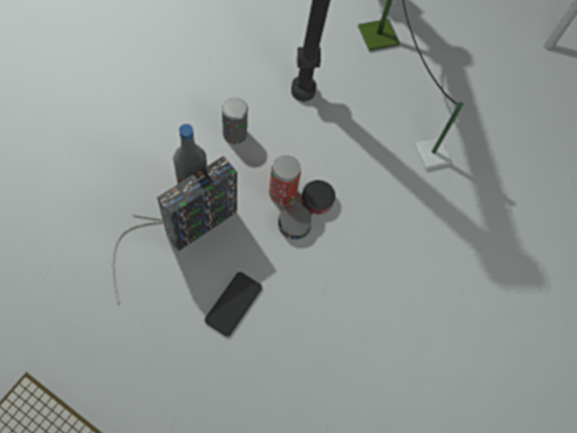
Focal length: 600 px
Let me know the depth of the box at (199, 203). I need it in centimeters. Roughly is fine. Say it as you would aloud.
One hundred thirty-one centimetres.

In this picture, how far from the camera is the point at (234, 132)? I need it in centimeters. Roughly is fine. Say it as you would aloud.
One hundred fifty-three centimetres.

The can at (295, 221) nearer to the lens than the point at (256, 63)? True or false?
True.

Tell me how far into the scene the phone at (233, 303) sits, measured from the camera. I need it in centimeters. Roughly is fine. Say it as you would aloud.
One hundred thirty-nine centimetres.

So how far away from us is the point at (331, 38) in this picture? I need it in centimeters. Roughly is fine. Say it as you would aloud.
One hundred seventy-seven centimetres.

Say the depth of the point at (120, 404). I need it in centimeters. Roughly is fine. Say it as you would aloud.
One hundred twenty-eight centimetres.

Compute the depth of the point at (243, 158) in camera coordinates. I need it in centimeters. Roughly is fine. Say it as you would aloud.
One hundred fifty-seven centimetres.

